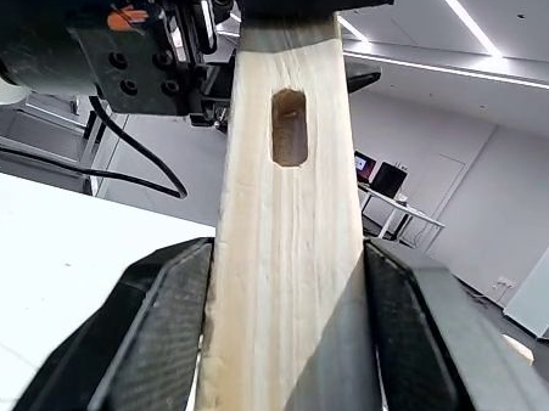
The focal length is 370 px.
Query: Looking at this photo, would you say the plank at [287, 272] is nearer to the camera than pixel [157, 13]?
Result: yes
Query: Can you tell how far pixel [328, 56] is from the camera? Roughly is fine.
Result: ~14cm
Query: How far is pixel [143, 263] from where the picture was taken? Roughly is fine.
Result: ~8cm
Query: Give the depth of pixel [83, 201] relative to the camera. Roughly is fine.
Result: ~69cm
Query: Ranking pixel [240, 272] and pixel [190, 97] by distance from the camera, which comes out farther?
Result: pixel [190, 97]
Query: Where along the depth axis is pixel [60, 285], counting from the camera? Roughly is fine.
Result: ~46cm
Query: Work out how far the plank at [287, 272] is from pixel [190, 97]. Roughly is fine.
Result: ~12cm
